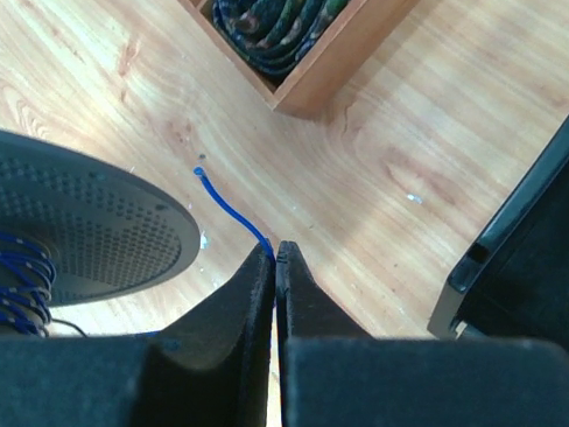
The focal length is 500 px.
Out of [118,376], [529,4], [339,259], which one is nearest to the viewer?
[118,376]

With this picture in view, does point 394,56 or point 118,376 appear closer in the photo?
point 118,376

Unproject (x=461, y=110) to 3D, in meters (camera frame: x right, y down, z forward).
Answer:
(0.099, -0.058, 0.276)

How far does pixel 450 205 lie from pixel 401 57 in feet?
0.304

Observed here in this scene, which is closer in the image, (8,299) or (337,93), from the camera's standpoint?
(8,299)

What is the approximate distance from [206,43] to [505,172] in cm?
22.9

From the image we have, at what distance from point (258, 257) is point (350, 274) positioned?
0.190 meters

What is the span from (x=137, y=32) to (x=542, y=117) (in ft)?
1.022

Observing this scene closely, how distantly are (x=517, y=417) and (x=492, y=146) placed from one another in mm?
262

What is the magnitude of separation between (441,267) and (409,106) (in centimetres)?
9.5

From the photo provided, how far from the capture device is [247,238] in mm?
352

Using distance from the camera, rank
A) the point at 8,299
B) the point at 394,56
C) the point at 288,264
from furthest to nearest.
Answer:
1. the point at 394,56
2. the point at 8,299
3. the point at 288,264

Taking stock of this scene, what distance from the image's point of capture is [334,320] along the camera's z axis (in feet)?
0.284

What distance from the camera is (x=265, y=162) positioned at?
1.128ft

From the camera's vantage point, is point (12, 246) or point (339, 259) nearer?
point (12, 246)

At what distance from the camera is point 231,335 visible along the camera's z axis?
81 millimetres

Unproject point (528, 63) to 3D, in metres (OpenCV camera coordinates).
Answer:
(0.130, -0.079, 0.257)

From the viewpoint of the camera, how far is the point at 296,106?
0.297 meters

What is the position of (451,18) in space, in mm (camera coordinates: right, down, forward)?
(96, -111, 277)

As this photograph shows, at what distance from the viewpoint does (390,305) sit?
300mm

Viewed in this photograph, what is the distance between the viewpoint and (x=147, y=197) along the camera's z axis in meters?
0.159

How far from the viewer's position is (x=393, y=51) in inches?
11.61

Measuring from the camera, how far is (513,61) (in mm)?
261
